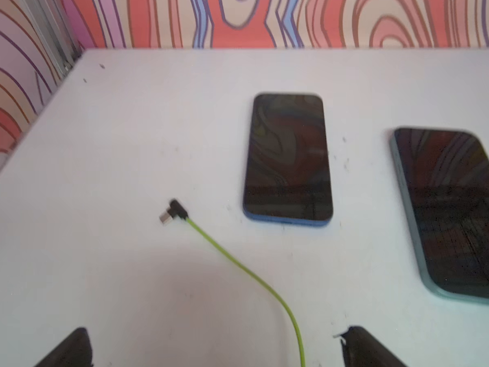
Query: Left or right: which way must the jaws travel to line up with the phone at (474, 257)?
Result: right
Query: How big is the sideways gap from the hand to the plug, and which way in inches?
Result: 1.3 left
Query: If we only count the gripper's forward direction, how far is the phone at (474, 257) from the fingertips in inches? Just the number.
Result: 3.1
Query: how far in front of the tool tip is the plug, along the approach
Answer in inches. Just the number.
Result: 5.1
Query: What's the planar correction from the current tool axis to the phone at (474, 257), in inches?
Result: 6.7 right, 1.2 down
